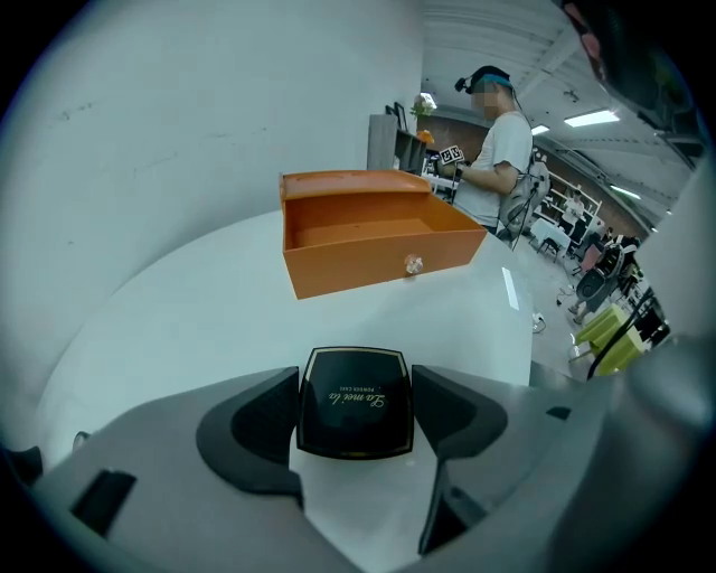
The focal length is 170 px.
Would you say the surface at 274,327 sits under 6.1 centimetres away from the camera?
no

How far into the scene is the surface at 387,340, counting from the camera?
~13.2 centimetres

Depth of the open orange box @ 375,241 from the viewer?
~13.6 centimetres

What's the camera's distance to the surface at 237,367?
~10.6 centimetres

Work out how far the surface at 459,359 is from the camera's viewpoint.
~12.0 centimetres

